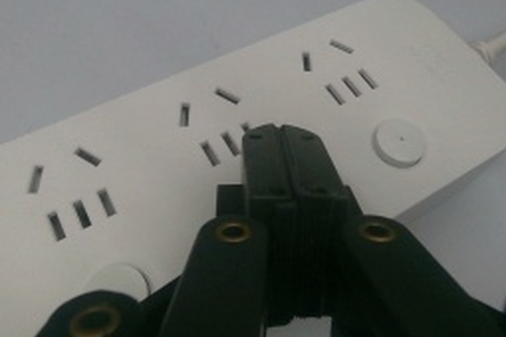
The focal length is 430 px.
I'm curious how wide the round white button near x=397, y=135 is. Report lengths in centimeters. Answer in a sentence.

The span of the round white button near x=397, y=135 from edge to edge is 1.5 cm.

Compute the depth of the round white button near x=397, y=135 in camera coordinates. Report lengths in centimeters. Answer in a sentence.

The round white button near x=397, y=135 is at a depth of 11.8 cm.

